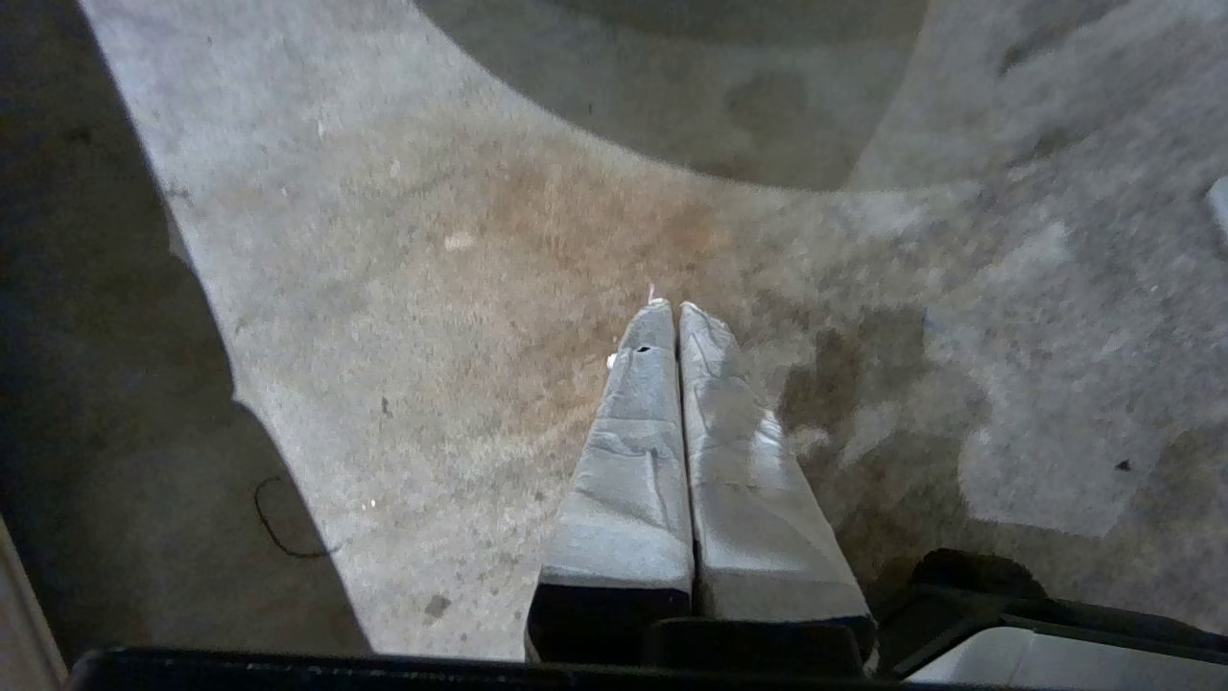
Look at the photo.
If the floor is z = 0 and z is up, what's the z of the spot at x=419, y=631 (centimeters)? It's 0.0 cm up.
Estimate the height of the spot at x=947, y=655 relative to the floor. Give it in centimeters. It's 24.4 cm up.
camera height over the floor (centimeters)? It's 58.7 cm up.
